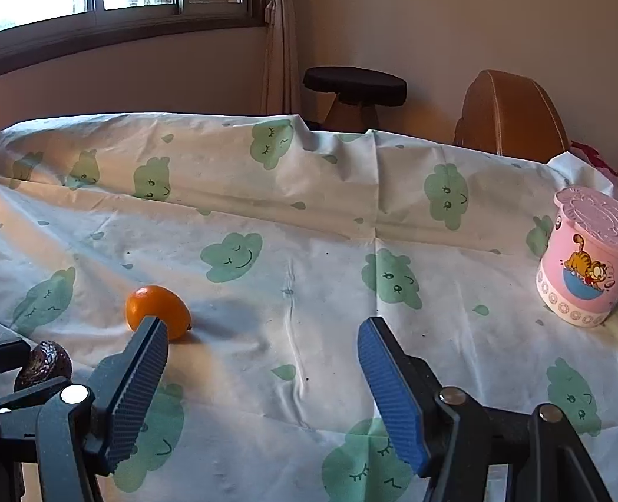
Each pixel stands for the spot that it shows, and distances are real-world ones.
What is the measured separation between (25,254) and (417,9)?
2376 millimetres

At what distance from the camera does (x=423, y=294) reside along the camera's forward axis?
0.844ft

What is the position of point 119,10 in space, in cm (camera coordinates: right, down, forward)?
(-76.5, -101.0, 110.9)

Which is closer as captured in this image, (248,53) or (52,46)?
(52,46)

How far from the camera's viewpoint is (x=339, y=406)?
0.592 feet

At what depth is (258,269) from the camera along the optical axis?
0.873 ft

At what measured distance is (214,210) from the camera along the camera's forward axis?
1.030ft

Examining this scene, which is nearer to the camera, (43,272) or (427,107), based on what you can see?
(43,272)

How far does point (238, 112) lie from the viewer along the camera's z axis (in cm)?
205.8

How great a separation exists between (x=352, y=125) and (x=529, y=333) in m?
1.897

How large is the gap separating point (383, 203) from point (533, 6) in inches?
88.61

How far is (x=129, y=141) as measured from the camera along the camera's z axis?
34.0 centimetres

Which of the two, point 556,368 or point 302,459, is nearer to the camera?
point 302,459

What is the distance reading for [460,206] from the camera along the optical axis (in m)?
0.311

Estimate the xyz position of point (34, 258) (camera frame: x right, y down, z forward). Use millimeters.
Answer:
(-230, 10, 241)

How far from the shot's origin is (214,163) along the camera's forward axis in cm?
33.1

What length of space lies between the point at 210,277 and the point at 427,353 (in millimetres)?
158

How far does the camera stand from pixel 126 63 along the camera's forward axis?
3.994 feet

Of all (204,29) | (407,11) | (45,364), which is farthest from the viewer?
(407,11)

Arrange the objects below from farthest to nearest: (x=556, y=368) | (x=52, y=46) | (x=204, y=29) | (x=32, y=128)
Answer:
1. (x=204, y=29)
2. (x=52, y=46)
3. (x=32, y=128)
4. (x=556, y=368)

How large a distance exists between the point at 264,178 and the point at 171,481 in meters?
0.260

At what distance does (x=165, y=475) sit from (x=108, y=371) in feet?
0.316

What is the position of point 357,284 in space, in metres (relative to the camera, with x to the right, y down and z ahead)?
(0.035, 0.024, 0.259)
